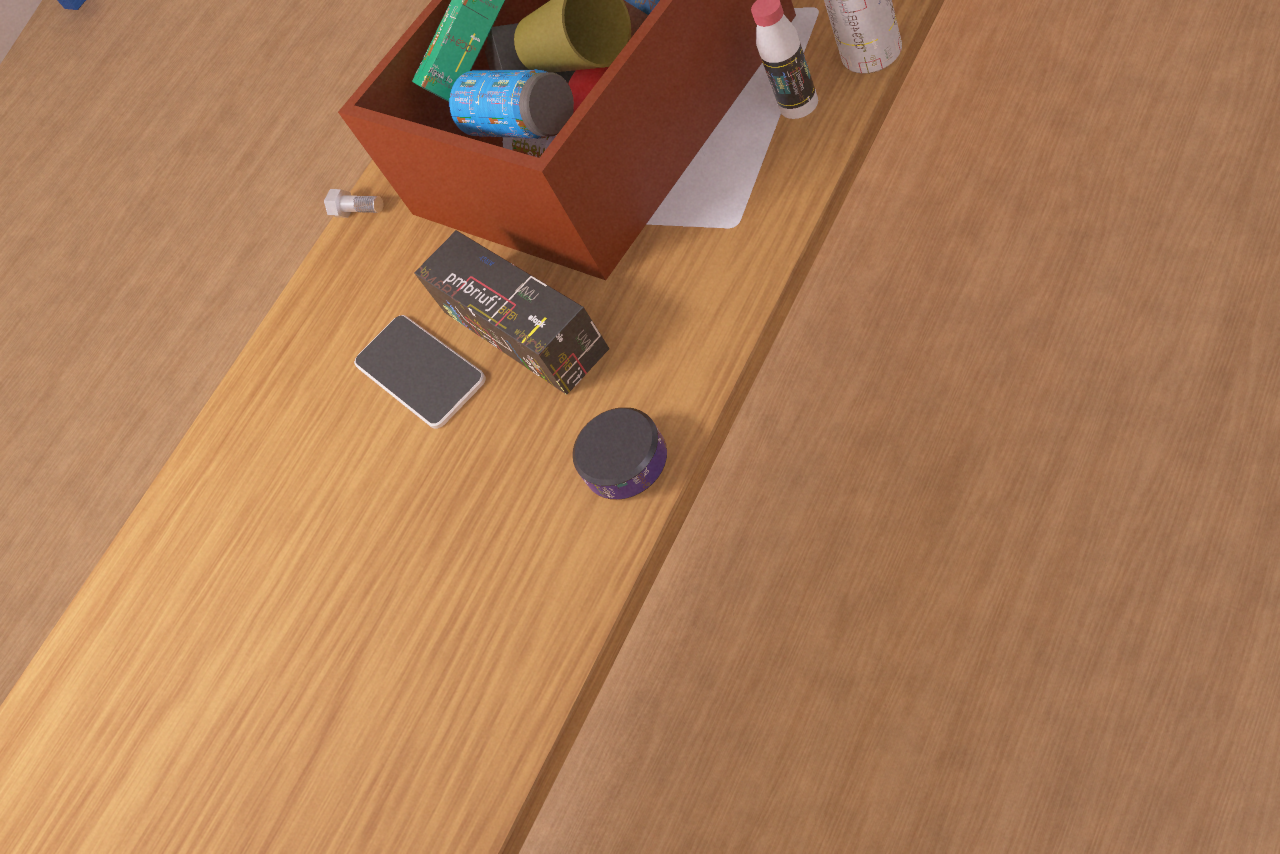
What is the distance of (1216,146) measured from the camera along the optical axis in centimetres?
219.0

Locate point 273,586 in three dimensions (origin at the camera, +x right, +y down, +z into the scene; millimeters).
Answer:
(-367, 160, 1311)

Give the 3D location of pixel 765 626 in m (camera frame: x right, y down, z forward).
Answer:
(0.193, 0.306, 2.007)

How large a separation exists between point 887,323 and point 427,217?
3.204ft

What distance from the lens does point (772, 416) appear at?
86.96 inches

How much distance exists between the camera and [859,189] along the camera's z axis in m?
2.410

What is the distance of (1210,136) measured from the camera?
86.80 inches

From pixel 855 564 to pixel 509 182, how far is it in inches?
37.67

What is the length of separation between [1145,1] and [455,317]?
1654 mm

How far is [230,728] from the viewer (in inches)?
48.66

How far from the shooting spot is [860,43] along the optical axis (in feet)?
4.485

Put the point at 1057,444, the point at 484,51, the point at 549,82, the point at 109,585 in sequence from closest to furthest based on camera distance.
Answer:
the point at 549,82
the point at 109,585
the point at 484,51
the point at 1057,444

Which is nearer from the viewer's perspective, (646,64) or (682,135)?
(646,64)

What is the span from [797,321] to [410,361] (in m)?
1.044

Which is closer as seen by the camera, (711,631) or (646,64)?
(646,64)

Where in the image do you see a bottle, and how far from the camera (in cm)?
(783, 60), 134.0 cm

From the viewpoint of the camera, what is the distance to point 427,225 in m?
1.521

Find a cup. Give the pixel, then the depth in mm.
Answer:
(585,29), 1379 mm

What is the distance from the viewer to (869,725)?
1.868 meters
